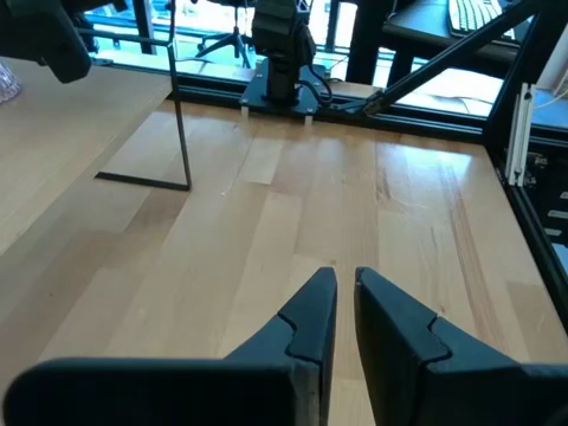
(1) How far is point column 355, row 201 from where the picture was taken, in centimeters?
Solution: The depth of point column 355, row 201 is 50.9 centimeters.
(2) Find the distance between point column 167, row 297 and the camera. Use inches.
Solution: Relative to the camera, point column 167, row 297 sits at a depth of 14.9 inches.
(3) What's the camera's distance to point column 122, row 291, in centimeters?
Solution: Along the camera's viewing axis, point column 122, row 291 is 38.2 centimeters out.
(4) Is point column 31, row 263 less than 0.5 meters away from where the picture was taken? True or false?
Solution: true
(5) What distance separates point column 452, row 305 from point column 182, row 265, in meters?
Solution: Measured point to point, point column 452, row 305 and point column 182, row 265 are 0.287 meters apart.
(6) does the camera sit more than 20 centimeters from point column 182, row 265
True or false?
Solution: true
